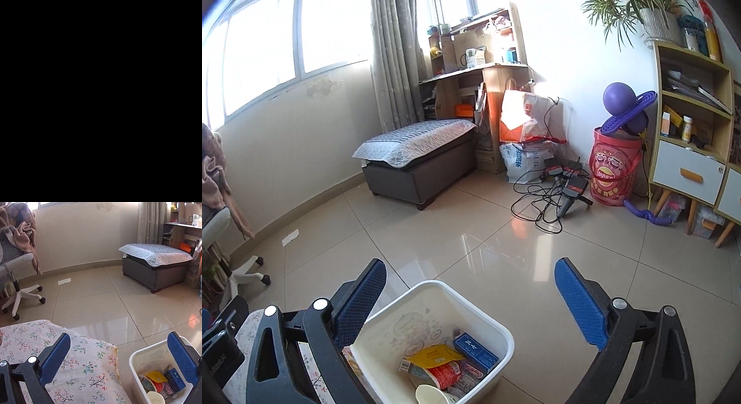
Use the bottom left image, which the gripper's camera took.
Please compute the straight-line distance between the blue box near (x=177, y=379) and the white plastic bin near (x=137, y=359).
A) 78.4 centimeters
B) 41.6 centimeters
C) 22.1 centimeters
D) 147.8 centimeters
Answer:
C
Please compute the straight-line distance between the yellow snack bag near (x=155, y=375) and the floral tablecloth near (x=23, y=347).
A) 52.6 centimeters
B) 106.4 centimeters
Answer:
A
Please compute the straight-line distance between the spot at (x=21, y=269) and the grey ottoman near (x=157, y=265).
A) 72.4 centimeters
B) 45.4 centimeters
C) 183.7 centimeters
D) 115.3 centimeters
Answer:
C
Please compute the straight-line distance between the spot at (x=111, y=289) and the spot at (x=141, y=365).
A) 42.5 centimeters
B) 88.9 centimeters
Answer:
B
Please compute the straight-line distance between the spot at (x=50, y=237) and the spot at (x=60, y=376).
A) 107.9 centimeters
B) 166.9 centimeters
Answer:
B
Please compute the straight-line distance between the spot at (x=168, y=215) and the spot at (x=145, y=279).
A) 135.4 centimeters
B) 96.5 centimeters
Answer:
A
